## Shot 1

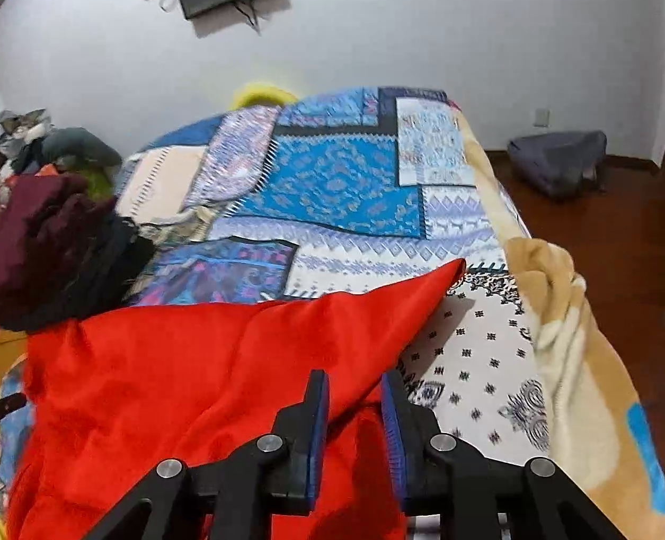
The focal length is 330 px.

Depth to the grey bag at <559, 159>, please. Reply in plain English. Looks like 1015 millimetres.
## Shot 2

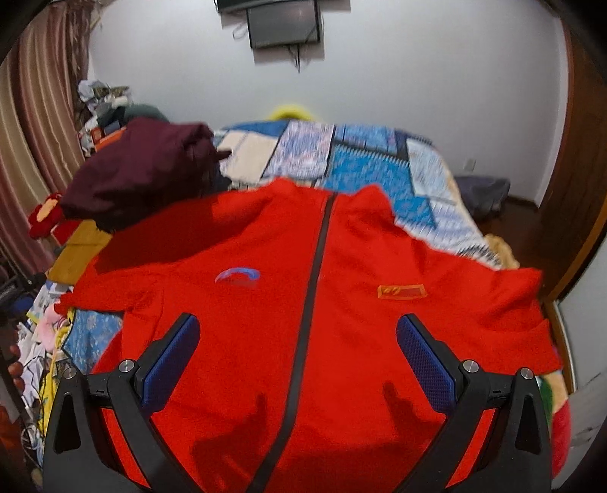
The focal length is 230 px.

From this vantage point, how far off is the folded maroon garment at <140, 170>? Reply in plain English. About 279 millimetres from the camera.
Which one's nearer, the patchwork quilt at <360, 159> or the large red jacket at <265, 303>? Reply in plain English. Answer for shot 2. Pretty sure it's the large red jacket.
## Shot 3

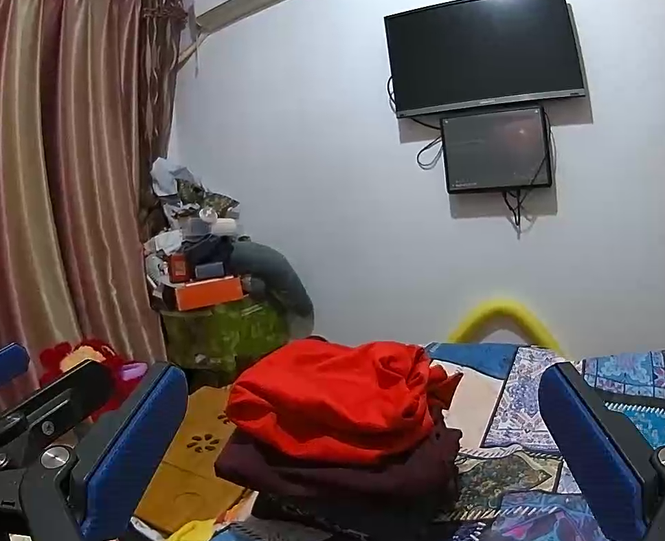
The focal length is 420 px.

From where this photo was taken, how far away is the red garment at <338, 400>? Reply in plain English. 448 millimetres or so.
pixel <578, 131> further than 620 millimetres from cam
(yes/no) Yes
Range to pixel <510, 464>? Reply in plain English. I'd estimate 586 millimetres.
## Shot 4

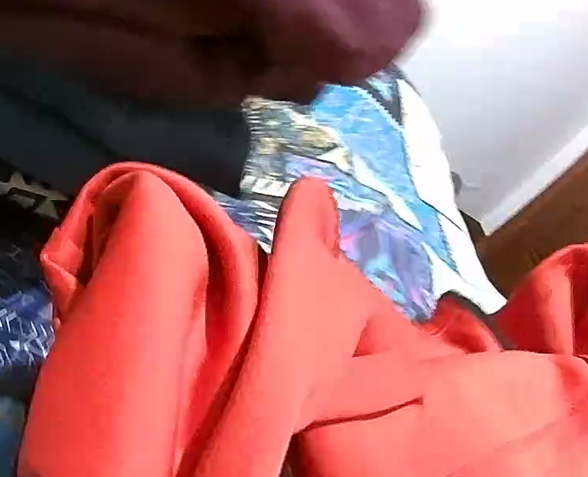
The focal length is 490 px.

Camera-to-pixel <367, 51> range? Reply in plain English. Estimated at 163 millimetres.
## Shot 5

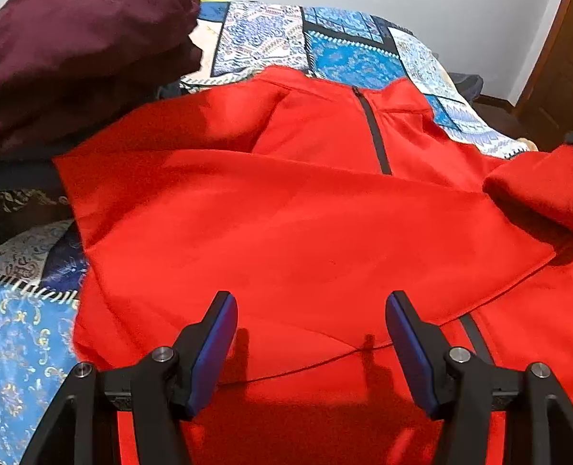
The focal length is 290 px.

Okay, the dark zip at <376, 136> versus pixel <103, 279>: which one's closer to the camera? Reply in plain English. pixel <103, 279>
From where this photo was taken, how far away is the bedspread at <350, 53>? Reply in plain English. It's 494 millimetres away.
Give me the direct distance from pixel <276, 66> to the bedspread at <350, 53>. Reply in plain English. About 276 millimetres.
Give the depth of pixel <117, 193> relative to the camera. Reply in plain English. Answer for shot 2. That's 284 millimetres.
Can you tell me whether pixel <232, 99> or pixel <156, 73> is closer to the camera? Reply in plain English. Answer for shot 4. Pixel <156, 73>, it seems.
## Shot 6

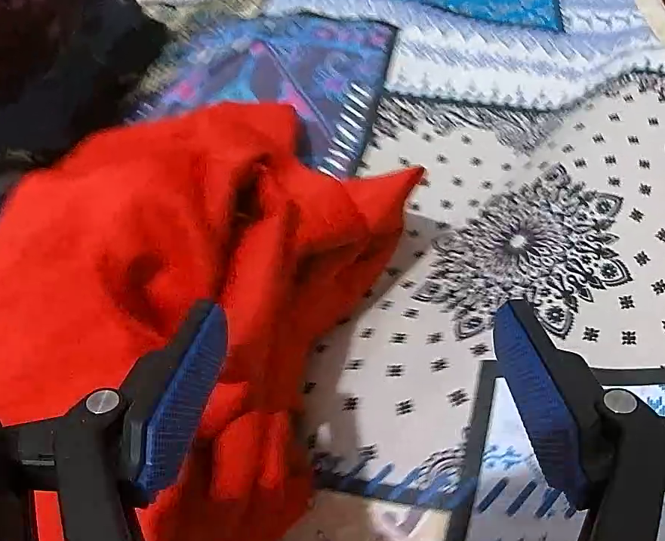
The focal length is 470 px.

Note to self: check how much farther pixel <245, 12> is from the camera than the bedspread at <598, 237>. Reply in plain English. Pixel <245, 12> sits 174 millimetres further back.
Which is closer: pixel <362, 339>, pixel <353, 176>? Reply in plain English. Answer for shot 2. I'd say pixel <362, 339>.
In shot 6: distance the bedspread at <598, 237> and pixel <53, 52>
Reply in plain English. Close to 416 millimetres.
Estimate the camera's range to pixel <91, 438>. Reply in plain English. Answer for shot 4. Roughly 71 millimetres.
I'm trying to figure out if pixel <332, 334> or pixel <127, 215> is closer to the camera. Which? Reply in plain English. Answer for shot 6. Pixel <127, 215> is nearer.
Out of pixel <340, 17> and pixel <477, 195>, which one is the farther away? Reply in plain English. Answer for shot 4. Pixel <477, 195> is further.
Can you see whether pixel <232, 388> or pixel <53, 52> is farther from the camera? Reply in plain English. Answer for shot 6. I'd go with pixel <53, 52>.
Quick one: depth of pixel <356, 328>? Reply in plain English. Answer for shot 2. Pixel <356, 328> sits about 234 millimetres away.
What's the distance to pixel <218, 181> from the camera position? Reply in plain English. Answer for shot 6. Depth: 179 millimetres.
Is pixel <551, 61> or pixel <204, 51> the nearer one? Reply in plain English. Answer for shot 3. Going with pixel <551, 61>.
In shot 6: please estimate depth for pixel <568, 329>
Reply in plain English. That's 173 millimetres.
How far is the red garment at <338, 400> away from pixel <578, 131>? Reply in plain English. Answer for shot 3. I get 1348 millimetres.
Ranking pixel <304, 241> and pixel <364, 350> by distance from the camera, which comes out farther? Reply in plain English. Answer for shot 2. Pixel <304, 241> is more distant.
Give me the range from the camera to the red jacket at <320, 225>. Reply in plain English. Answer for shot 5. The depth is 210 millimetres.
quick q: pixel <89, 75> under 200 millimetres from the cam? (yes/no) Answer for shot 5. Yes
